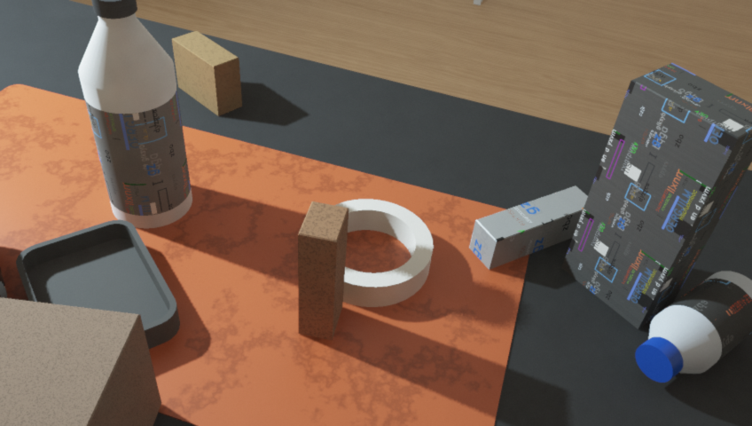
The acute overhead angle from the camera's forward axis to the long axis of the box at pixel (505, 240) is 57 deg.
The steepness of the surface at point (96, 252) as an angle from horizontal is 0 deg.
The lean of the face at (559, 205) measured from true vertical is 90 deg.
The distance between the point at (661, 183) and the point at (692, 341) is 11.5cm.
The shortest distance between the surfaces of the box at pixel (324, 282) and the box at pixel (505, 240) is 13.2cm.
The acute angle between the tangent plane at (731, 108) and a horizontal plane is 0 deg.
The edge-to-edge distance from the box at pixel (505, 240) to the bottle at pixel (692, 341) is 10.7cm.
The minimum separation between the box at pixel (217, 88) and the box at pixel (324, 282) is 27.8cm.
